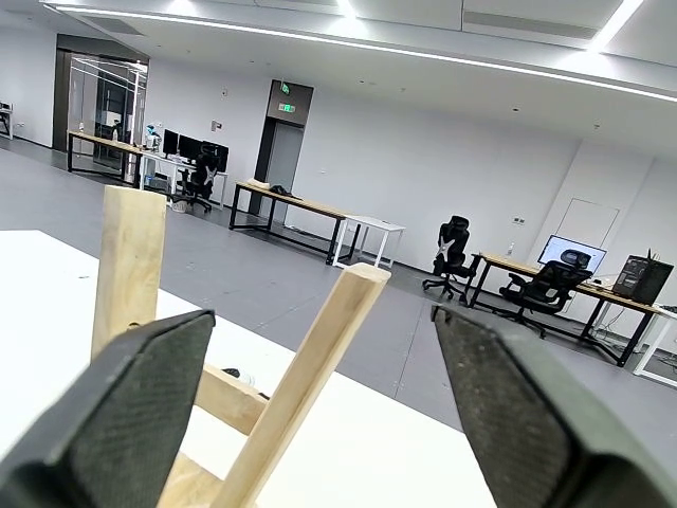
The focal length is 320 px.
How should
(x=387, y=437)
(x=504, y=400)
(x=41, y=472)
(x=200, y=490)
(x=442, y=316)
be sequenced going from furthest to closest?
(x=387, y=437) > (x=200, y=490) > (x=442, y=316) > (x=504, y=400) > (x=41, y=472)

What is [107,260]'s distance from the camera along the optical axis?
20.1 cm

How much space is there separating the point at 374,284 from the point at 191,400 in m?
0.091

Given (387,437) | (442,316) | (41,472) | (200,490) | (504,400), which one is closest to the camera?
(41,472)

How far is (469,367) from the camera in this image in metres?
0.079

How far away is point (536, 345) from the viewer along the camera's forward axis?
67mm

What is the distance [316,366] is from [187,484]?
0.193 meters

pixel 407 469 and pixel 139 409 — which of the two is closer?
pixel 139 409

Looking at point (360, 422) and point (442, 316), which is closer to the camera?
point (442, 316)

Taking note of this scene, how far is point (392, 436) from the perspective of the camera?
1.257ft

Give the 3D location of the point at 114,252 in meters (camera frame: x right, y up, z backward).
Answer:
(-0.136, 0.018, -0.200)

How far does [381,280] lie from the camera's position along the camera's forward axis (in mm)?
155

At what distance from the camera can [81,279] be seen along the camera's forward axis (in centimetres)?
53.5

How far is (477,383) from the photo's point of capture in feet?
0.247

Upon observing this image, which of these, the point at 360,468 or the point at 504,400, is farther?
the point at 360,468

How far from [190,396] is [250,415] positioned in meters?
0.124

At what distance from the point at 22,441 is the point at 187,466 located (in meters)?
0.279

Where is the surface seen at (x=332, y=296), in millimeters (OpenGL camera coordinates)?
(-1, -8, -154)

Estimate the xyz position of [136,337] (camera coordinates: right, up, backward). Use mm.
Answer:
(-43, -12, -70)

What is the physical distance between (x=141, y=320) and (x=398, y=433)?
0.315m

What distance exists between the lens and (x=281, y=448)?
0.174 meters

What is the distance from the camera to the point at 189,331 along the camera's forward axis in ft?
0.271

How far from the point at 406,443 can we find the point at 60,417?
0.390 m
